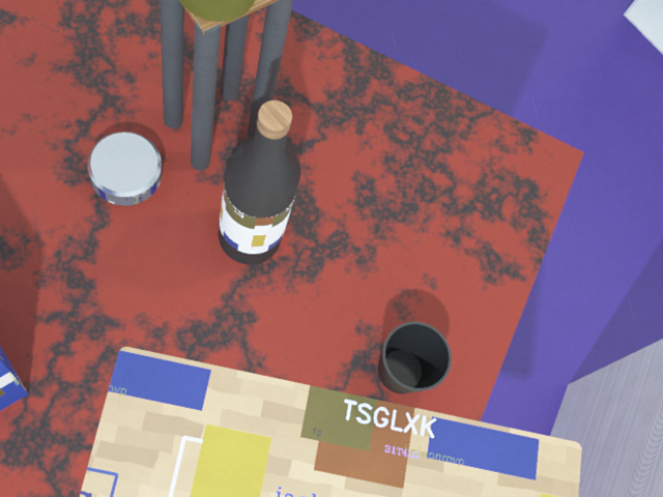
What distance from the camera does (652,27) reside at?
7.630ft

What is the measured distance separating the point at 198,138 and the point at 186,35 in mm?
210

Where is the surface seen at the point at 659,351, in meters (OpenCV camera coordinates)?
(0.575, 0.181, 1.566)

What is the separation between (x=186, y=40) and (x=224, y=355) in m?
0.417

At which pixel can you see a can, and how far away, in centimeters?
[124, 168], 103.5 centimeters

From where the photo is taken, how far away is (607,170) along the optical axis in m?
2.162

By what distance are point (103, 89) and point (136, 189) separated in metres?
0.161

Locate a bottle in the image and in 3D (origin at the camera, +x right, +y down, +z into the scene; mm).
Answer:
(259, 188), at (-70, -58, 868)

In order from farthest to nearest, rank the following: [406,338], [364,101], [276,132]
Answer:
1. [364,101]
2. [406,338]
3. [276,132]

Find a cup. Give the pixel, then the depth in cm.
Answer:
(414,358), 104.5 cm

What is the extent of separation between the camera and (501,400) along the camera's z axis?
1.921m

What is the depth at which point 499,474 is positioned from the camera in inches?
40.09

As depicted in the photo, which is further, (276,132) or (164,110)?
(164,110)

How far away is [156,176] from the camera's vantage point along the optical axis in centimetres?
104.1

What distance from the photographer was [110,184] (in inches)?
40.35

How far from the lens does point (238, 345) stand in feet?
3.349

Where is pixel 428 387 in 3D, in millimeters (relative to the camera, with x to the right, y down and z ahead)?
(104, 150, 959)

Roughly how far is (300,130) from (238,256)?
0.643 feet

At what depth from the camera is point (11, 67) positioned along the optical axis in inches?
43.04
